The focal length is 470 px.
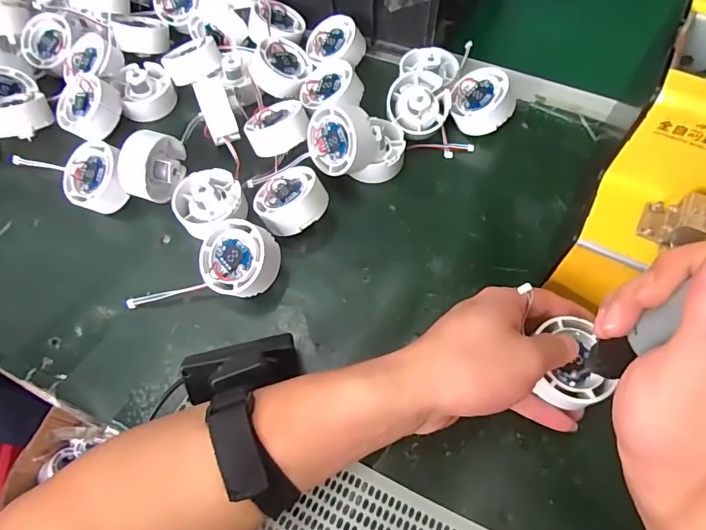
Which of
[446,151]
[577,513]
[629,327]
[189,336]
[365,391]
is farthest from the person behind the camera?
[446,151]

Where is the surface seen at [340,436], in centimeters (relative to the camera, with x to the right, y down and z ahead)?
(-0.6, 8.7, 23.8)

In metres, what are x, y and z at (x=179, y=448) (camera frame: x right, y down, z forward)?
(-0.092, 0.098, 0.249)

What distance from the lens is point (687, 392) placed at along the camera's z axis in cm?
16.9

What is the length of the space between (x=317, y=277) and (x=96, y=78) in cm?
27.1

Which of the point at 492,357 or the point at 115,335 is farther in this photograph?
the point at 115,335

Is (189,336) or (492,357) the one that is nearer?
(492,357)

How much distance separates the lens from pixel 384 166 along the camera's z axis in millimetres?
391

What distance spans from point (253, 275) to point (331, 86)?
0.646ft

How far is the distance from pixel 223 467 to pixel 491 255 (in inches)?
9.45

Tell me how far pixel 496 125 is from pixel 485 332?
0.23 meters

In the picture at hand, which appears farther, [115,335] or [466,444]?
[115,335]

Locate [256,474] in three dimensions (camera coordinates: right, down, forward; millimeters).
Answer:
(-48, 104, 233)

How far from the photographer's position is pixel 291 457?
0.781 feet

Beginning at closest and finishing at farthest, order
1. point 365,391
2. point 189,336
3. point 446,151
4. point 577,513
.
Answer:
1. point 365,391
2. point 577,513
3. point 189,336
4. point 446,151

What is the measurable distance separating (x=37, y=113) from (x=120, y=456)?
333 millimetres

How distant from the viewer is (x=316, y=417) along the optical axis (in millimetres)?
238

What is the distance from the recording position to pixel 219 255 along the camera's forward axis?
34.4 centimetres

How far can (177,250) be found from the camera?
38.1cm

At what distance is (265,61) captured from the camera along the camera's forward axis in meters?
0.43

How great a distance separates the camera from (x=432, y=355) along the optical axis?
247mm

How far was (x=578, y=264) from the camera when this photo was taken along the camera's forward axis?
30.0 cm

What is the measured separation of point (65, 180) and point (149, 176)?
2.87 inches
